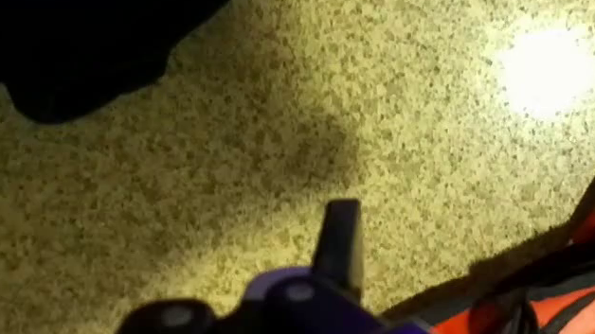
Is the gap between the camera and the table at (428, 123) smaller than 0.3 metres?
no
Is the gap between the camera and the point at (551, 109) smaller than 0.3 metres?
no
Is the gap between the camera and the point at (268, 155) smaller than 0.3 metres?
no
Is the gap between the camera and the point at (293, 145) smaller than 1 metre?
yes
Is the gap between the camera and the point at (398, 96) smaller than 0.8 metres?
yes
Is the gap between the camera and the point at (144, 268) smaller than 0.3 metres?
no
